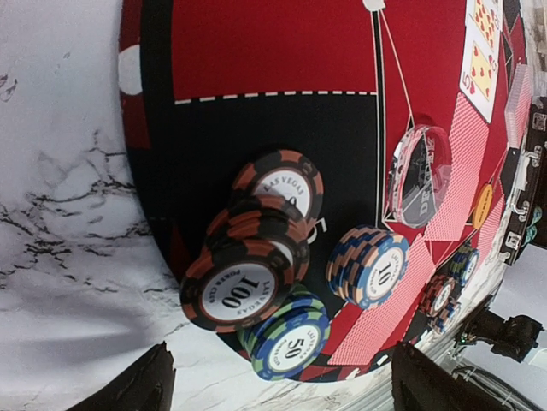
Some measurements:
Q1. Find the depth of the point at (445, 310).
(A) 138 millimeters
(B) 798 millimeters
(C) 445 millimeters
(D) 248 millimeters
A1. D

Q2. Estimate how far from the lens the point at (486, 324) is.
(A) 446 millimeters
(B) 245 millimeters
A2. A

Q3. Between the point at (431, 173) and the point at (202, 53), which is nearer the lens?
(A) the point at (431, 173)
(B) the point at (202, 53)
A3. B

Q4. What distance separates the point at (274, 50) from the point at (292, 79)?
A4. 12 millimeters

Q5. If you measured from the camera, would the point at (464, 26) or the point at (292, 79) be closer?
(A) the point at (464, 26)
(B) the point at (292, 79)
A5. B

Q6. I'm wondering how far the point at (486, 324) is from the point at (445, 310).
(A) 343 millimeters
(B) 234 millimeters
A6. A

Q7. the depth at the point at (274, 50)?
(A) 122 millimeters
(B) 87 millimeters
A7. B

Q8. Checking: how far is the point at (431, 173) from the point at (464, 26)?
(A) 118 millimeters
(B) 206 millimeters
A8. A

